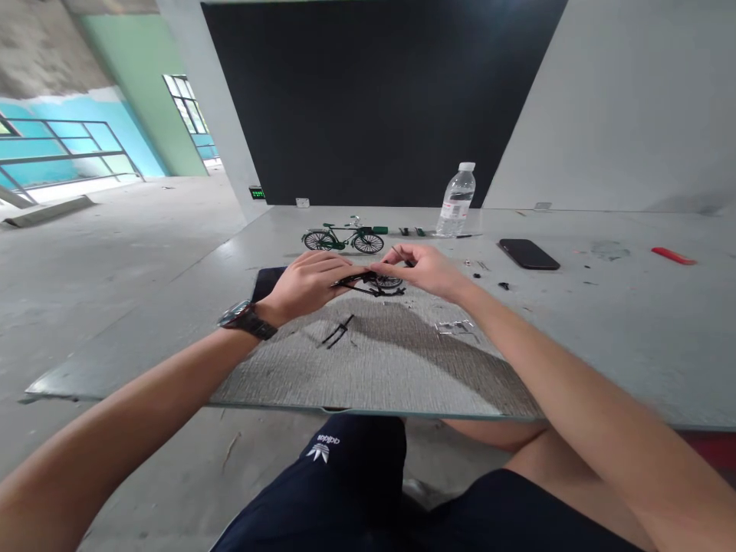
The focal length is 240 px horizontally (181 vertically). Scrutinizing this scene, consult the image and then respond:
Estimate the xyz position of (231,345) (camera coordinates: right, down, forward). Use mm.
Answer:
(-147, 99, 254)

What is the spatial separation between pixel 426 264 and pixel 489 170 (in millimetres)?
740

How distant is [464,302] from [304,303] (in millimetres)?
190

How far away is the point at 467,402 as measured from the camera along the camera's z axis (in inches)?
10.33

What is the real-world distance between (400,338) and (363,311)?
8.0 cm

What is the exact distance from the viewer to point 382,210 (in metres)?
0.787

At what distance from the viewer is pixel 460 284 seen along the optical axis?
28.6cm

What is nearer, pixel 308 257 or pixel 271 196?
pixel 308 257

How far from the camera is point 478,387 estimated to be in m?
0.278

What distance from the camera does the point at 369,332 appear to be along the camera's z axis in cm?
34.4

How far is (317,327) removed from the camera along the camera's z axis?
1.152 ft

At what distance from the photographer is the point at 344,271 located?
0.971 ft

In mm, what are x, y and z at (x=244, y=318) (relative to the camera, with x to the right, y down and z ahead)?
(-142, 65, 271)

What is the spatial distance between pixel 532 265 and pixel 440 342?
338 mm

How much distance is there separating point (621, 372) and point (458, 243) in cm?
41.2

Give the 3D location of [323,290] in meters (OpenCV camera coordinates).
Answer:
(-0.053, 0.022, 0.280)

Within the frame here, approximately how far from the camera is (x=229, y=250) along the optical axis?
0.566 meters

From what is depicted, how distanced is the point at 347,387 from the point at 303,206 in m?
0.825

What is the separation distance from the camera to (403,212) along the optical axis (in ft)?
2.518
